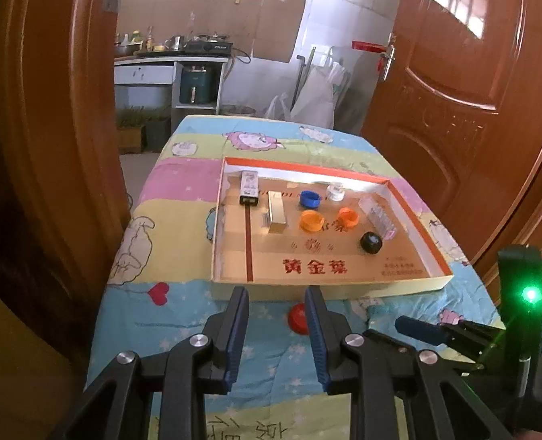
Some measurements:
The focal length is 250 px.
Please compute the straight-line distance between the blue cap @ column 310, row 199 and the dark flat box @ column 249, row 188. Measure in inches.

Straight line: 3.7 in.

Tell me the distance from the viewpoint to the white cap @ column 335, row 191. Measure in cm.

Maybe 38.4 cm.

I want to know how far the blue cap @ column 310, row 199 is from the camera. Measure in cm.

Close to 36.6 cm.

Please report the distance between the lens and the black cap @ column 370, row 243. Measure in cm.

About 30.0 cm from the camera.

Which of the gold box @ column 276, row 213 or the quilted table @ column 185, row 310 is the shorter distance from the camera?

The quilted table is closer.

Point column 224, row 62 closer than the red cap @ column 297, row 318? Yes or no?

No.

